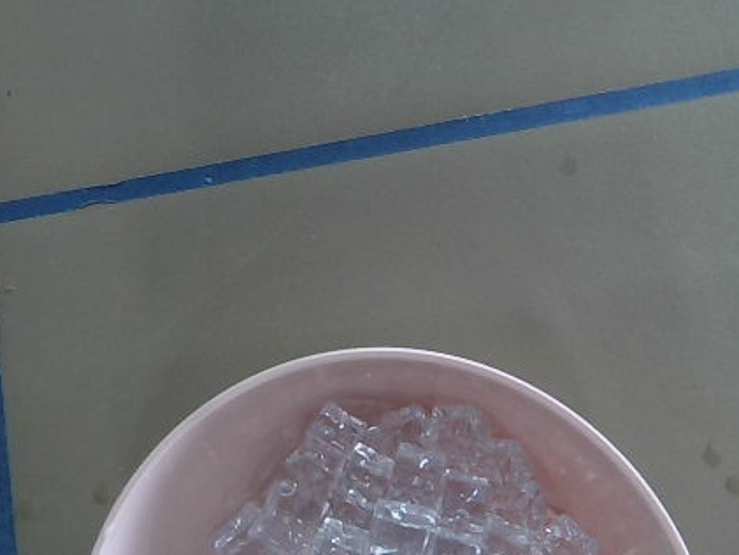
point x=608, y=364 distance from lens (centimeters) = 35.3
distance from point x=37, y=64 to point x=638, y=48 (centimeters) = 28.2
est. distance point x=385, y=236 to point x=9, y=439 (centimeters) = 19.8
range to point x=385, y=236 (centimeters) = 36.7
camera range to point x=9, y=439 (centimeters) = 37.2
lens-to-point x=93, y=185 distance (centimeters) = 38.1
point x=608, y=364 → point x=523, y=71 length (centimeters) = 13.6
